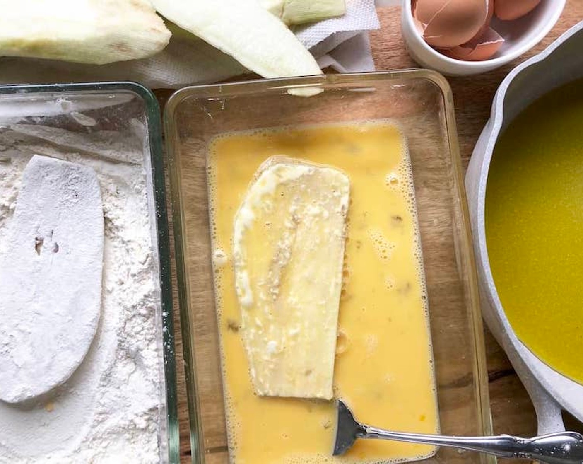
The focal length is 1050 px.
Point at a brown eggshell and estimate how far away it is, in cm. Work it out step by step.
Pixel: (477, 48)
Edges: (444, 54), (504, 39)
Span in pixels = √((504 − 444)² + (54 − 39)²) = 62 px
Actual span ≈ 3.9 cm
Distance from the camera = focal length × actual span / span in pixels = 1050 × 3.9 / 62 = 66.0 cm
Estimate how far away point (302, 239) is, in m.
0.664
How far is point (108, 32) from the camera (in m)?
0.625
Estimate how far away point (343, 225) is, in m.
0.666
